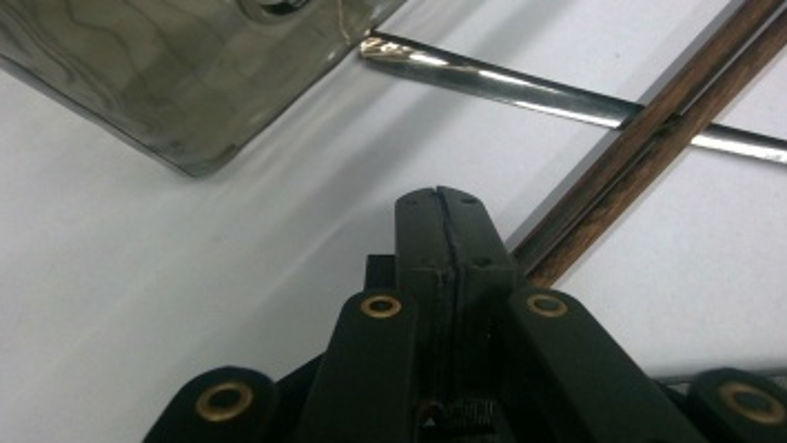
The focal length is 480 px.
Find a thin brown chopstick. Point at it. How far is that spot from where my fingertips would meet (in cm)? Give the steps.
Where the fingertips would meet: pixel (431, 228), depth ≈ 11.4 cm
Thin brown chopstick: pixel (723, 65), depth ≈ 12.1 cm
Ahead = object depth - fingertip depth = 12.1 - 11.4 = 0.7 cm
Right of the fingertips ≈ 7.5 cm
Down from the fingertips ≈ -4.1 cm
Total distance = √(ahead² + right² + down²) = √(0.7² + 7.5² + (-4.1)²) = 8.6 cm
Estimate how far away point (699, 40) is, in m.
0.123
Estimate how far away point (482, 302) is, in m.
0.075
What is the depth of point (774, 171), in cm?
11.4
